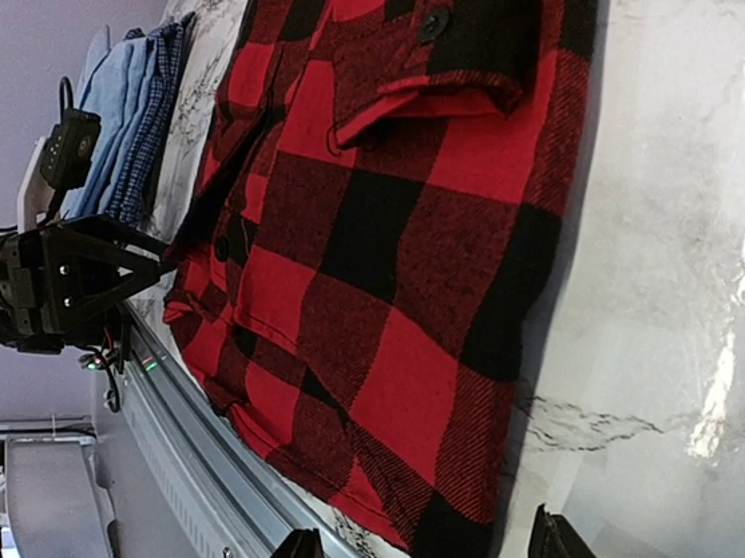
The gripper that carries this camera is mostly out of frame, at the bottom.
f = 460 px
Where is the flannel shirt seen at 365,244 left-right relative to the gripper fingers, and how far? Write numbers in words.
fifteen millimetres to the left
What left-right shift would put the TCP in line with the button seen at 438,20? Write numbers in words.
seven millimetres to the right
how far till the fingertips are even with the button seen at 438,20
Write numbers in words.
sixty-eight millimetres
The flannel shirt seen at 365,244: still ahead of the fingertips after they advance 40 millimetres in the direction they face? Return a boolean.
true
